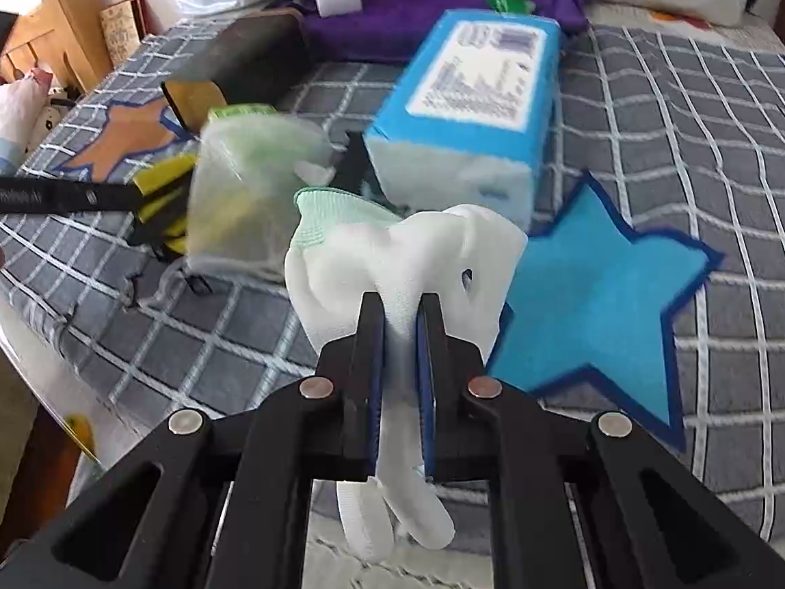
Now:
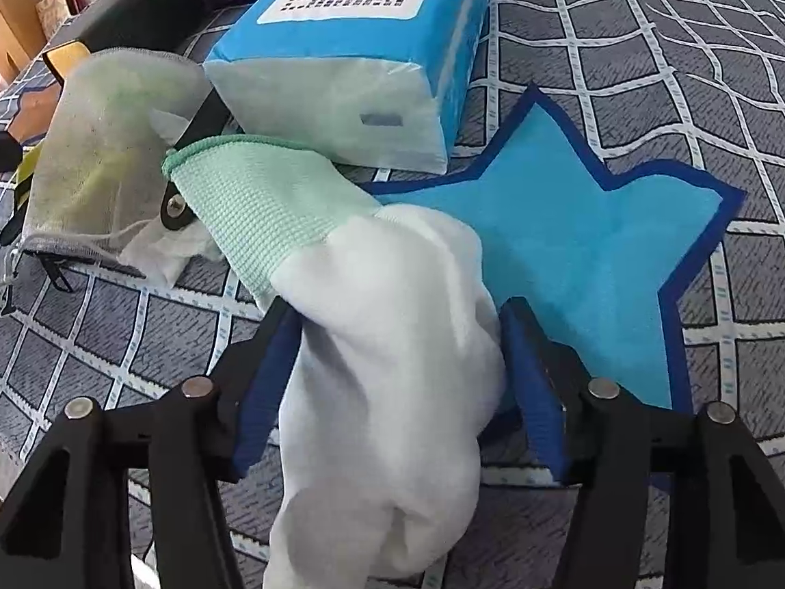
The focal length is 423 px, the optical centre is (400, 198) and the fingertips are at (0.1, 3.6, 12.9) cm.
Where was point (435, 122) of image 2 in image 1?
[529, 199]
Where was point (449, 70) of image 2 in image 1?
[538, 161]
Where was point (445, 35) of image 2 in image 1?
[538, 138]
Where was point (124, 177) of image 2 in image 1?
[274, 217]
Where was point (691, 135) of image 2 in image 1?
[692, 212]
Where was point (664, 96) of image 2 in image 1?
[677, 183]
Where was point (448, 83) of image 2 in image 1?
[537, 172]
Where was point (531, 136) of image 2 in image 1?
[584, 211]
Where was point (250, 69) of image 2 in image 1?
[406, 150]
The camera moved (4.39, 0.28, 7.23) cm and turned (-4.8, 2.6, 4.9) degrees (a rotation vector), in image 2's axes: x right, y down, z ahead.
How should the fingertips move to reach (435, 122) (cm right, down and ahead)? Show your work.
Same point in image 1: (529, 199)
Lens distortion: too large to triangulate
Estimated depth ≈ 13.7 cm
Right of the camera = (x − centre x) × depth ÷ focal length = (435 − 400) × 13.7 ÷ 423 = 1.1 cm
Down from the camera = (y − centre y) × depth ÷ focal length = (122 − 198) × 13.7 ÷ 423 = -2.5 cm
From the fingertips = (right, down, depth) − fingertips = (1.1, -2.5, 13.7) − (0.1, 3.6, 12.9) = (1.0, -6.1, 0.8) cm
Between the fingers? no
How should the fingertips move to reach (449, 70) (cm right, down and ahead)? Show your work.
Same point in image 1: (538, 161)
Lens distortion: too large to triangulate
Estimated depth ≈ 14.5 cm
Right of the camera ≈ 1.7 cm
Down from the camera ≈ -4.6 cm
From the fingertips = (right, down, depth) − fingertips = (1.7, -4.6, 14.5) − (0.1, 3.6, 12.9) = (1.6, -8.2, 1.6) cm
Between the fingers? no
